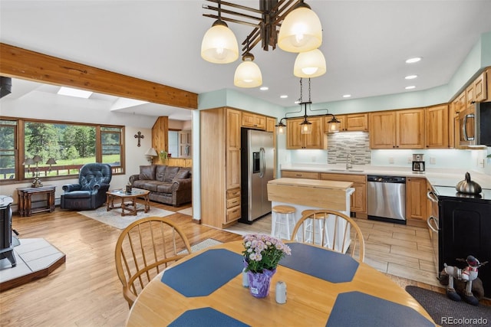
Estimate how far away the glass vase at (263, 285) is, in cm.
103.5
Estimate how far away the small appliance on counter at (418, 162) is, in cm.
459.8
